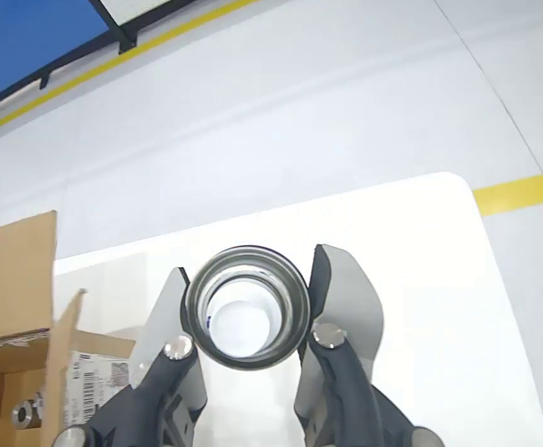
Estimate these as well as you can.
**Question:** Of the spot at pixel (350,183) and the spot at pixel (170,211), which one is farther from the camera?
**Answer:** The spot at pixel (170,211)

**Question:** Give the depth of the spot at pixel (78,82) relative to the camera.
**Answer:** ~2.07 m

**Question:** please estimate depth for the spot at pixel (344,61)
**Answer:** ~1.45 m

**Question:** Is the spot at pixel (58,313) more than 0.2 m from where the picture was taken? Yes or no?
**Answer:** Yes

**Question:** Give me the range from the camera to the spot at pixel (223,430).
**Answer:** ~0.32 m

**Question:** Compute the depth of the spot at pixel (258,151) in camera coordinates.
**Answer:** ~1.36 m

